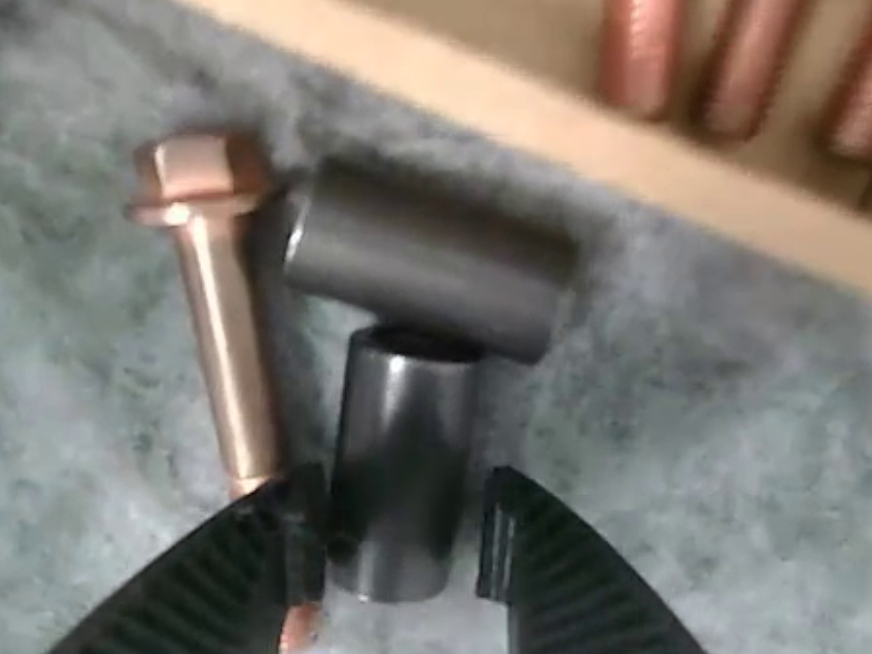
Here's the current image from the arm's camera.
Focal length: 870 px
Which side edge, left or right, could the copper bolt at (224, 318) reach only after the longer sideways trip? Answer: Right
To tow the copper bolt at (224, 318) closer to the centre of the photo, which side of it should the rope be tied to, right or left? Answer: Right
